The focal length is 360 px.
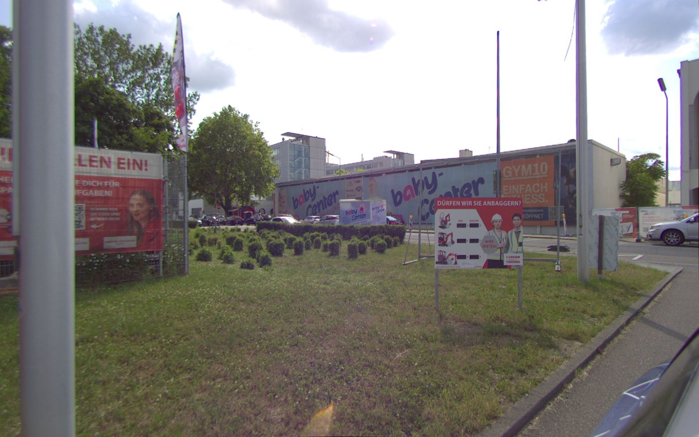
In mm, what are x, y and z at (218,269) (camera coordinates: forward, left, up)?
(7647, 2676, -1118)

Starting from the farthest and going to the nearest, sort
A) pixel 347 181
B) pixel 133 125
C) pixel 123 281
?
pixel 347 181 > pixel 133 125 > pixel 123 281

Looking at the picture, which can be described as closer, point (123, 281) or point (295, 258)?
point (123, 281)

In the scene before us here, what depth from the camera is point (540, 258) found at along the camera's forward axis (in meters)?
11.3

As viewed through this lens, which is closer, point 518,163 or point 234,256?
point 234,256

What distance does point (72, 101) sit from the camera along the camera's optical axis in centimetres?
160

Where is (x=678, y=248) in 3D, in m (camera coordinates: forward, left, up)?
(14.75, -13.62, -1.36)

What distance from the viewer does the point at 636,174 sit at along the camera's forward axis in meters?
36.5

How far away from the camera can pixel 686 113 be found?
980 inches

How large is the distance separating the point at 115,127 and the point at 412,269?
2861 cm

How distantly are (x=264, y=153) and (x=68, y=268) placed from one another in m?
72.9

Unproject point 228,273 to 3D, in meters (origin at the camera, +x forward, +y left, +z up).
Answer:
(7.29, 2.34, -1.15)

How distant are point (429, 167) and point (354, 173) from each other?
39.8ft

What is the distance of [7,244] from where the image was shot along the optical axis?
5.31 meters

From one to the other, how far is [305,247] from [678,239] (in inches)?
676

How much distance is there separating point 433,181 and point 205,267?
35.8 m

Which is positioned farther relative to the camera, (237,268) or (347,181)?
(347,181)

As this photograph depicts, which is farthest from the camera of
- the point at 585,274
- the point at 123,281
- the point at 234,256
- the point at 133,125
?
the point at 133,125

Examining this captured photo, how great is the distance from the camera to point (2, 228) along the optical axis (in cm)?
529

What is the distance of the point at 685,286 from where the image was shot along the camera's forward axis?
289 inches

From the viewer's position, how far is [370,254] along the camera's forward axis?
12.3 metres

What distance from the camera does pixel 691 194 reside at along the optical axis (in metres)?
24.8

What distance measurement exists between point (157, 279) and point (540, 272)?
811cm
